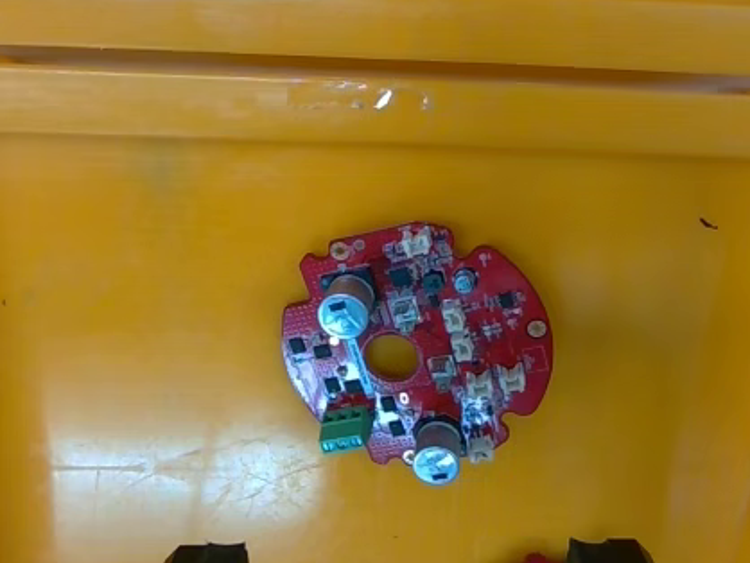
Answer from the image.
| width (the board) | 91 mm |
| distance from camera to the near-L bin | 232 mm |
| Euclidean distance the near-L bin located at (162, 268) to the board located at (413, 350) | 88 mm |
